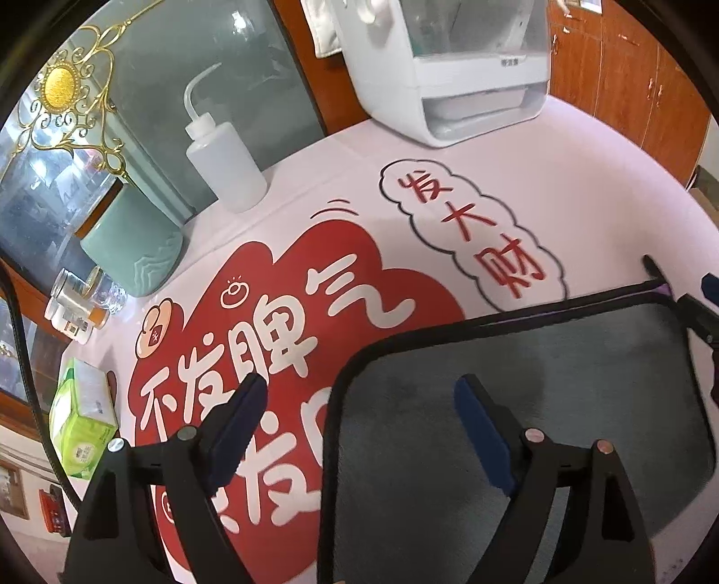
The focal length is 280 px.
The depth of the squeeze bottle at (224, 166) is 0.25 m.
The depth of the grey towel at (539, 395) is 0.13 m.
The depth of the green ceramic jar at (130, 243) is 0.23 m.
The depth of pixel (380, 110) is 0.28 m.
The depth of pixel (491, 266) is 0.19 m.
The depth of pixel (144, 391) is 0.22 m.
